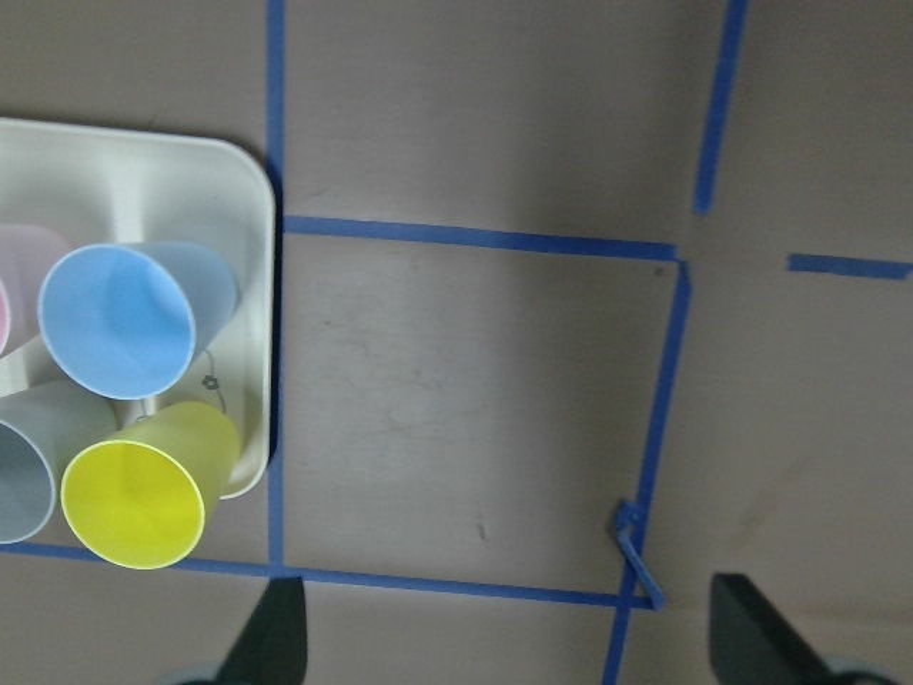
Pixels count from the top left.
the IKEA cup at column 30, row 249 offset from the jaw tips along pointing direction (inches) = 7.8
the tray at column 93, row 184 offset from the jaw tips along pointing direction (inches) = 9.2
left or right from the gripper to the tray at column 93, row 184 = left
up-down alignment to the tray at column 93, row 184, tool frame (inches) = up by 5.0
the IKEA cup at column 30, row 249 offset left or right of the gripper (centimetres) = left by 24.0
